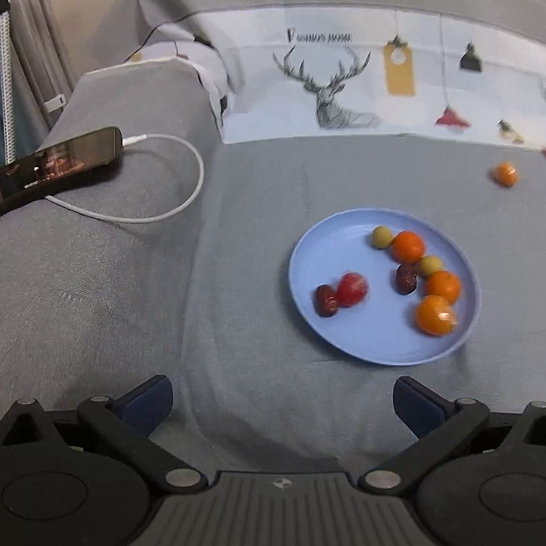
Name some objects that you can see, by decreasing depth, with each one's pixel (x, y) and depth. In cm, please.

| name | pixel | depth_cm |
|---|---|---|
| small orange fruit | [506, 173] | 43.4 |
| small orange fruit | [407, 247] | 35.0 |
| brown dried date | [405, 281] | 33.4 |
| red grape | [352, 288] | 32.0 |
| brown dried date | [327, 303] | 31.9 |
| blue plate | [381, 330] | 31.6 |
| small orange fruit | [447, 284] | 31.5 |
| small orange fruit | [434, 315] | 29.6 |

